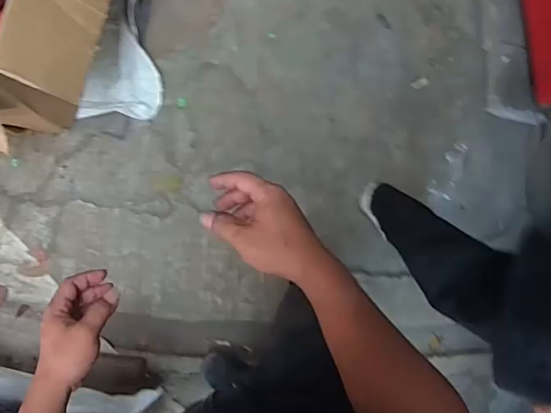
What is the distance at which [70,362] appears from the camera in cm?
43.8

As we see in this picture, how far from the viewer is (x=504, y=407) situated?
136.6cm

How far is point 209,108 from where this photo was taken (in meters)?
1.35

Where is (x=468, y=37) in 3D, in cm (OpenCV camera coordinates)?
(60.2, -47.2, 140.4)

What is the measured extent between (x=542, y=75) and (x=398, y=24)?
18.13 inches

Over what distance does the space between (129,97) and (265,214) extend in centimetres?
95.3

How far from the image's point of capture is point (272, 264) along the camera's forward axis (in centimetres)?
44.3

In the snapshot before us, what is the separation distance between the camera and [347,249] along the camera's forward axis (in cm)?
131.7

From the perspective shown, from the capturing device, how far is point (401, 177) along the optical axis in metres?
1.37

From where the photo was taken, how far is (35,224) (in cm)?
126.4

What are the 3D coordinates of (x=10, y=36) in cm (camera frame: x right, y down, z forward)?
(-47.8, -30.0, 79.5)

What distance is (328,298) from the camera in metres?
0.44

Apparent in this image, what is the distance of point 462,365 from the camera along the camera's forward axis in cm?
137.5

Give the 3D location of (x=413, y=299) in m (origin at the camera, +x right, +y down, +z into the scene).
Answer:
(0.384, 0.265, 1.364)

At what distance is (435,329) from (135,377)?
825 mm
